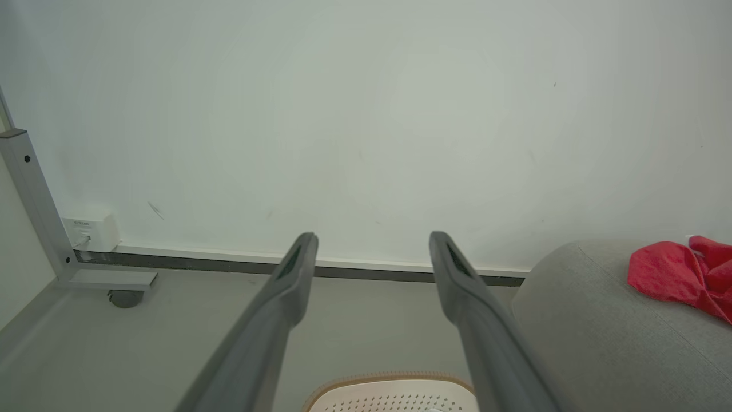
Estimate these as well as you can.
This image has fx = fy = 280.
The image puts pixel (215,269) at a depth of 752 millimetres.
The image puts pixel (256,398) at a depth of 59 millimetres.
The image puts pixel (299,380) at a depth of 555 millimetres.
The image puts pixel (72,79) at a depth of 506 millimetres.
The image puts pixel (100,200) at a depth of 630 millimetres.
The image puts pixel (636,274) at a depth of 430 millimetres.
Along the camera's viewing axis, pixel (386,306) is 764 millimetres out.
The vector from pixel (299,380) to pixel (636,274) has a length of 628 millimetres.
